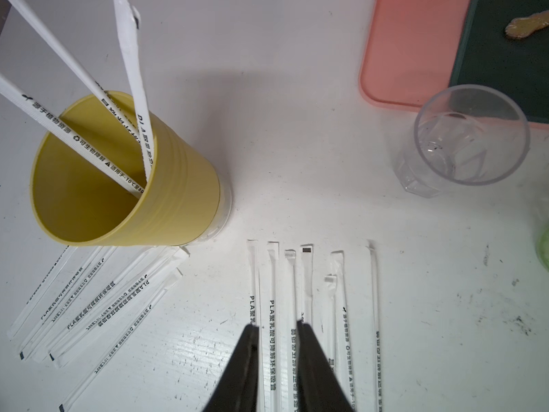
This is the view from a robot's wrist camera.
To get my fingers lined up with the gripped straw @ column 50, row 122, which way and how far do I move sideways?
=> left 17.8 centimeters
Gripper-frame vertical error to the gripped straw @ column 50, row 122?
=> up 6.0 centimeters
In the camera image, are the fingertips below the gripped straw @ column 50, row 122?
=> yes
